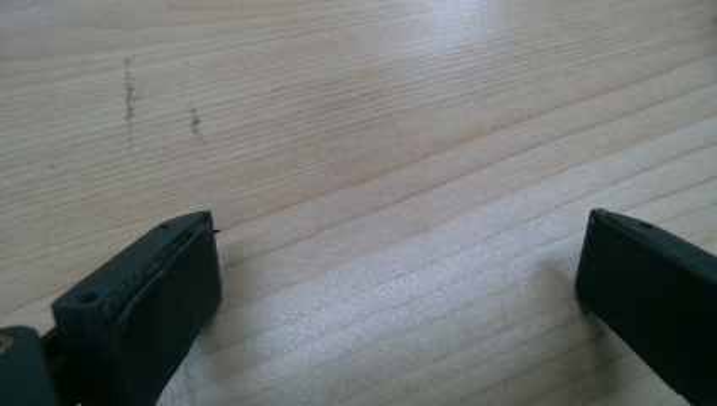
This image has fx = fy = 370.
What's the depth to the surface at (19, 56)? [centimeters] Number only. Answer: 13.7
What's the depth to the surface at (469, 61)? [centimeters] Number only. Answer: 13.2
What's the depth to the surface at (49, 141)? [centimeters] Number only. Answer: 12.0
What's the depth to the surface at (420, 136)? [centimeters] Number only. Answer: 11.9
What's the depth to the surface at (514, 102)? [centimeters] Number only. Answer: 12.4
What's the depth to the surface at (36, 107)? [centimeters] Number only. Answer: 12.7
